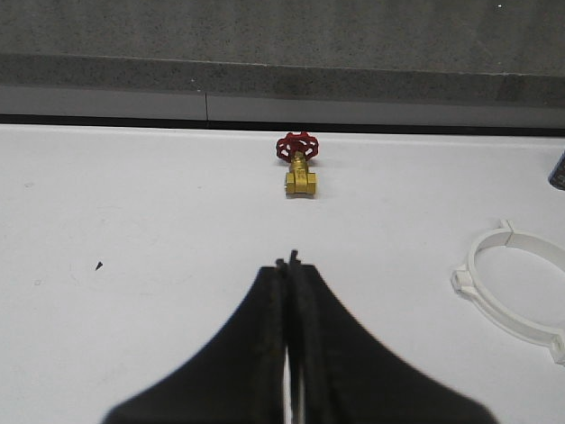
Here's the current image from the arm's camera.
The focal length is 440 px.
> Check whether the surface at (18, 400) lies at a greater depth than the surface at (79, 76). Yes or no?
no
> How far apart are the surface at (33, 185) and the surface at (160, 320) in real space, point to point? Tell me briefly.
0.239 m or so.
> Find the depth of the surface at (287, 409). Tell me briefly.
About 0.221 m from the camera.
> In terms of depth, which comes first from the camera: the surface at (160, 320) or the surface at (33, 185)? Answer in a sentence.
I'd say the surface at (160, 320).
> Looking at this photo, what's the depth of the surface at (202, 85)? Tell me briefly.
Around 0.551 m.
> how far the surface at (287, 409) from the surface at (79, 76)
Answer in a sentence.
The distance is about 0.480 m.
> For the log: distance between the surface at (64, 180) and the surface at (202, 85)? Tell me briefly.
Somewhere around 0.197 m.
